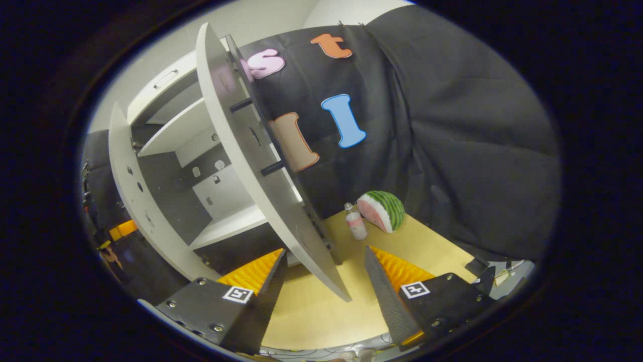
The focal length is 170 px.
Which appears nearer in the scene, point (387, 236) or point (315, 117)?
point (387, 236)

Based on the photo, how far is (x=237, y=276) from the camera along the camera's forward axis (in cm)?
8.6

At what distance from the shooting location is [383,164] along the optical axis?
3.161 feet

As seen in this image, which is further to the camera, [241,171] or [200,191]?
[200,191]

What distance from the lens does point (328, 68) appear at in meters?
0.612

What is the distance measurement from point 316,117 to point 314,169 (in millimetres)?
327

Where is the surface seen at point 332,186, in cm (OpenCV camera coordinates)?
(5.8, 1.1, 98.8)

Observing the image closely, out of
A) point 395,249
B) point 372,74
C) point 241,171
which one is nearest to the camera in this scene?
point 241,171

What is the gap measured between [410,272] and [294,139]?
81.9cm

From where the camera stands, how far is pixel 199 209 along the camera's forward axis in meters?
0.556

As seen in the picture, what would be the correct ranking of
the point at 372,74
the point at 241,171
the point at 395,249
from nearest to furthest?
the point at 241,171 → the point at 395,249 → the point at 372,74

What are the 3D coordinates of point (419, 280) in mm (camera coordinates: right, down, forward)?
(65, 72, 76)

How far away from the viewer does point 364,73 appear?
658 millimetres

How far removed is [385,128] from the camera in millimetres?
835

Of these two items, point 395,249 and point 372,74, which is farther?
point 372,74

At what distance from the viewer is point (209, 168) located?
0.542m

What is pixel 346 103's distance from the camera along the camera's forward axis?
2.423 feet

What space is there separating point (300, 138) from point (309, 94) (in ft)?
0.873

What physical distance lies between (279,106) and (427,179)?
3.402 feet

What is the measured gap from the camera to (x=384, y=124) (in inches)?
32.47

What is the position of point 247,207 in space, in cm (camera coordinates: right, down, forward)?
(-29.1, 9.7, 57.2)

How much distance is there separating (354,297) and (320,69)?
1.057 meters

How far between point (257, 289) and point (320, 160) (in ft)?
2.811
